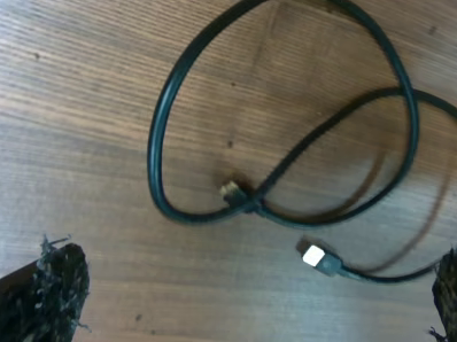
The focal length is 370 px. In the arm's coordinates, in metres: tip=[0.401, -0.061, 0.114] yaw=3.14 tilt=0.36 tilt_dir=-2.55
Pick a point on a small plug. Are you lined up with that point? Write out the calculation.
Small plug: at (318, 257)
Spot straight below the gripper: (199, 141)
Offset right in the image ≈ 0.076 m
Offset up in the image ≈ -0.087 m
Image right, in the arm's axes = (cos(yaw), sin(yaw)) = (cos(3.14), sin(3.14)) = (-1.000, 0.002)
Image up, in the arm's axes = (-sin(yaw), cos(yaw)) = (-0.002, -1.000)
Move = offset right * image right + offset up * image up = 0.076 * (-1.000, 0.002) + (-0.087) * (-0.002, -1.000) = (-0.076, 0.087) m
Target = tip + move = (0.401, -0.061) + (-0.076, 0.087) = (0.325, 0.026) m
Distance to move = sqrt((-0.076)^2 + 0.087^2) = 0.116 m
Lined up (within 0.02 m)? 0.116 >= 0.02, so no
